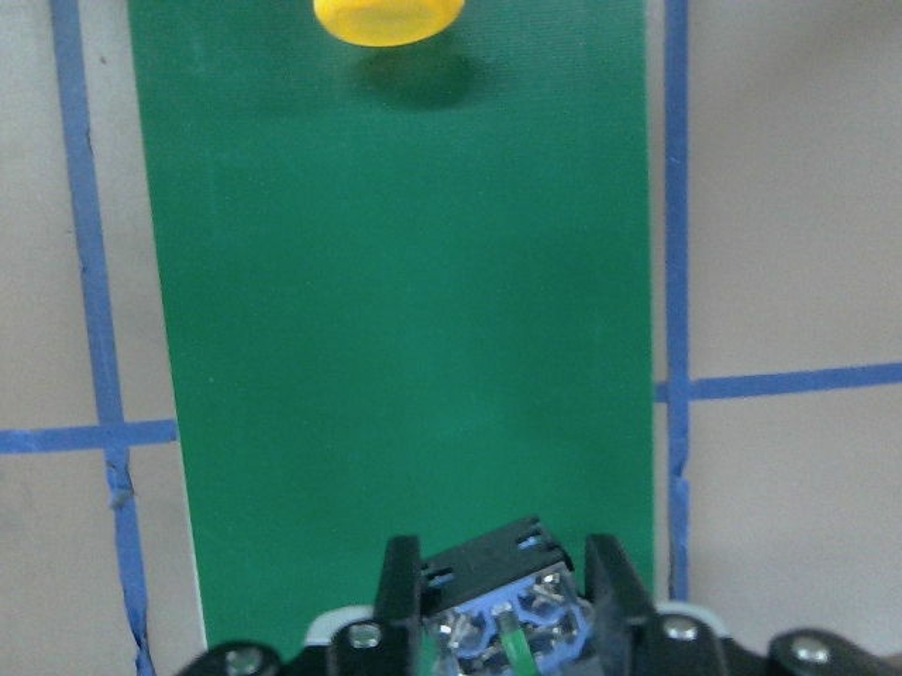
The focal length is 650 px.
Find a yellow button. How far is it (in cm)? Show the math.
Pixel: (358, 21)
Endpoints: (322, 23), (450, 23)
Size in pixels = 450 - 322 = 128 px
True size ≈ 3.6 cm
Distance from the camera = focal length * true size / size in pixels = 650 * 3.6 / 128 = 18.3 cm
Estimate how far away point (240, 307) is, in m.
0.196
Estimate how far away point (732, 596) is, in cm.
30.3
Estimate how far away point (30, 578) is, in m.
0.270
